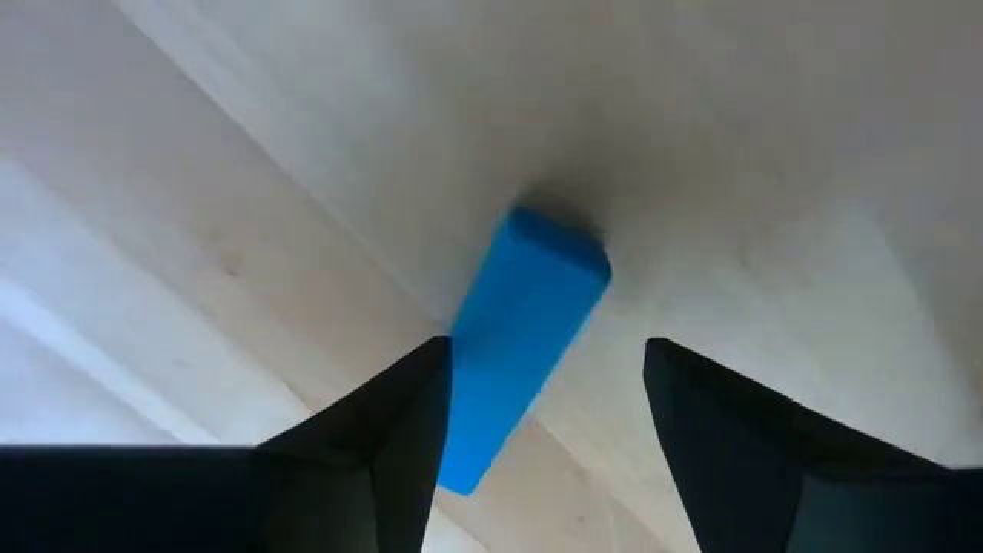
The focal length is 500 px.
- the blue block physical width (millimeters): 25
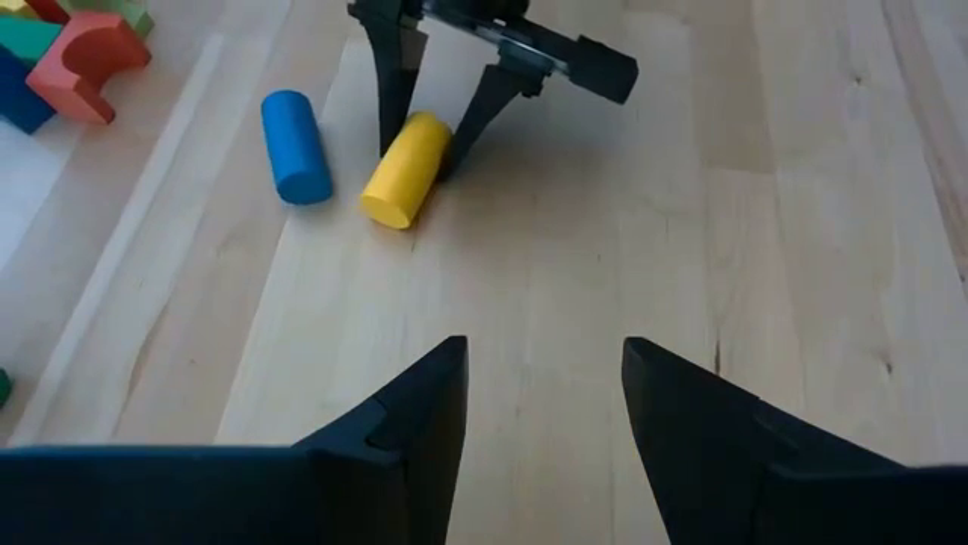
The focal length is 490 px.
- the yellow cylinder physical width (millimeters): 30
